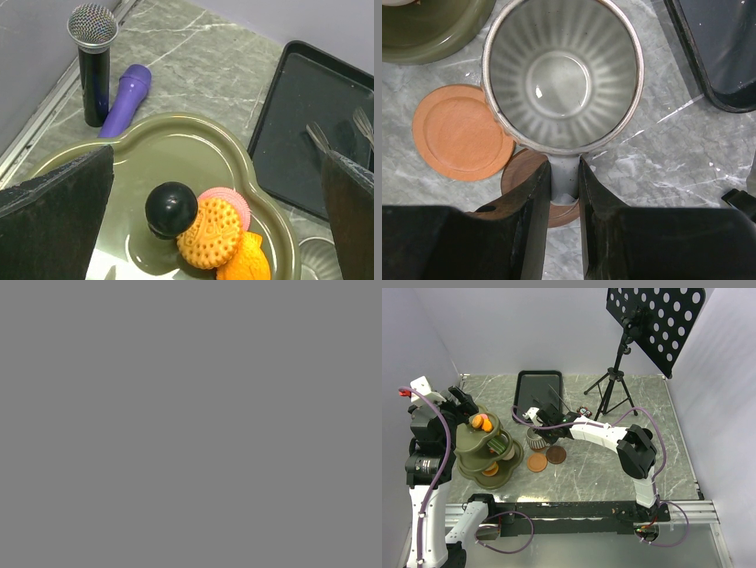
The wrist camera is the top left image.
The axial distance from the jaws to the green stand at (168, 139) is 8.8 cm.
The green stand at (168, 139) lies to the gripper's left.
